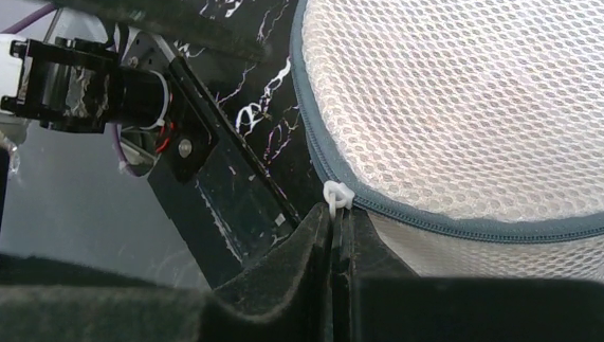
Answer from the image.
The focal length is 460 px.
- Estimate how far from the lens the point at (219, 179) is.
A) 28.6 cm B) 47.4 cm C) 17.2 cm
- B
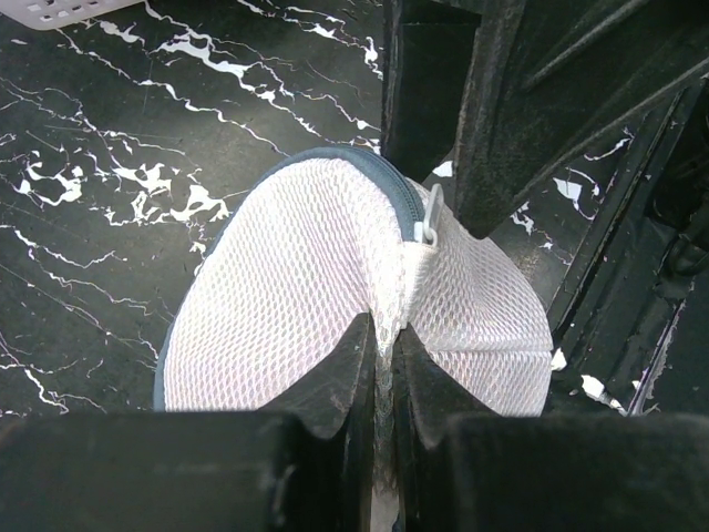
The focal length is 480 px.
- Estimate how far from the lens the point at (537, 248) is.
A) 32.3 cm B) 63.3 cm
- A
